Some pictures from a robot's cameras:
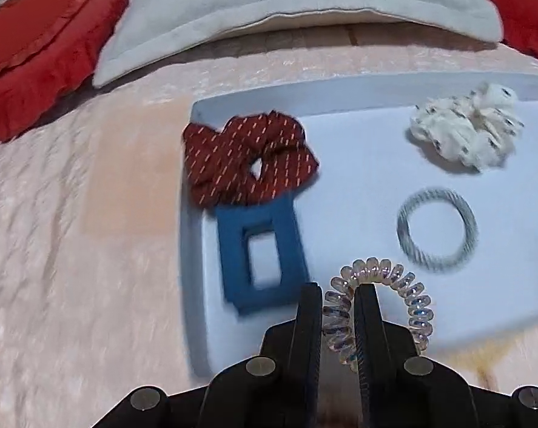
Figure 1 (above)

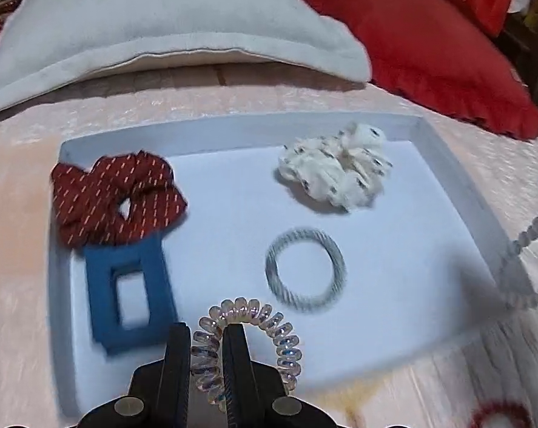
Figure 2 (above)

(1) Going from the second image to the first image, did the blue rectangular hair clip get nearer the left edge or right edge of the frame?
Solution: right edge
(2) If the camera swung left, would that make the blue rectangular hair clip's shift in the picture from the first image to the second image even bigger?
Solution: no
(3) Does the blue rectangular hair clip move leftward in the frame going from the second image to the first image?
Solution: no
